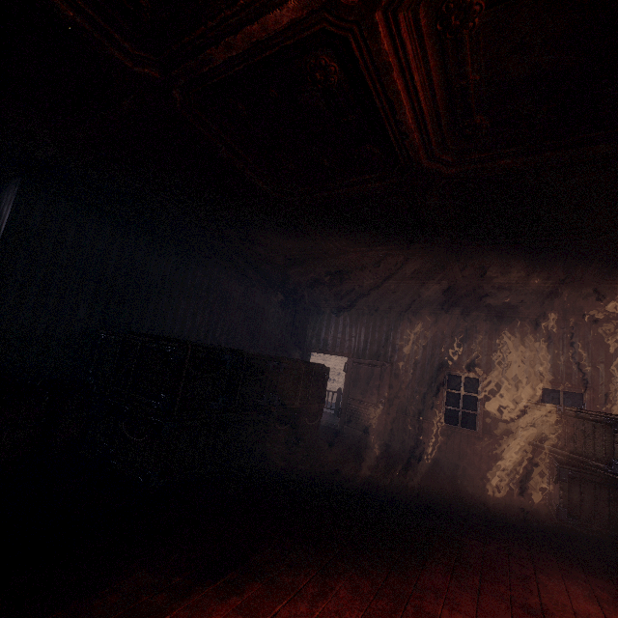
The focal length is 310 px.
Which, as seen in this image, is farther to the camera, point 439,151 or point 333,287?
point 333,287

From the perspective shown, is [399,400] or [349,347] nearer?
[399,400]

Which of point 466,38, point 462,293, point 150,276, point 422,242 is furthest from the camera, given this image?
point 462,293

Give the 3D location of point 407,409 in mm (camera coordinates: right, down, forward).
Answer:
(2725, 2778, 8508)

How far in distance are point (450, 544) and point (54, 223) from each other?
689 cm

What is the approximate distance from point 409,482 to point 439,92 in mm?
5889

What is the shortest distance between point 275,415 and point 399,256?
3688mm

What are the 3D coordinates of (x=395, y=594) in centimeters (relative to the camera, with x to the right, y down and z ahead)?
(75, 246, 266)

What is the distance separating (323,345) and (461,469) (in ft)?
16.7

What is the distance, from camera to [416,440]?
8.19m

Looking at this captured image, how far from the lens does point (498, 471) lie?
7.16 meters

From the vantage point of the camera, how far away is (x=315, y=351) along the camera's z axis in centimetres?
1034

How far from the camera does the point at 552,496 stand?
18.3 feet

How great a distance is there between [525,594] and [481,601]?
59cm

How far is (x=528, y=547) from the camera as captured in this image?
392 cm

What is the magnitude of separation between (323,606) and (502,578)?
2052 mm

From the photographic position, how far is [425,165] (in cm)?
313

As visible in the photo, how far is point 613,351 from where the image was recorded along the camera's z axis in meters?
6.66

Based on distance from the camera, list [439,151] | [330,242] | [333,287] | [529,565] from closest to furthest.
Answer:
[439,151], [529,565], [330,242], [333,287]

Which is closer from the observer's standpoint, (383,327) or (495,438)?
(495,438)

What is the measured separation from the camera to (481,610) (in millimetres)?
2639

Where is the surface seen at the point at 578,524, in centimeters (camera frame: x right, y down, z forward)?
(413, 330, 473)

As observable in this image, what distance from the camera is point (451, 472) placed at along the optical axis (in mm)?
6723
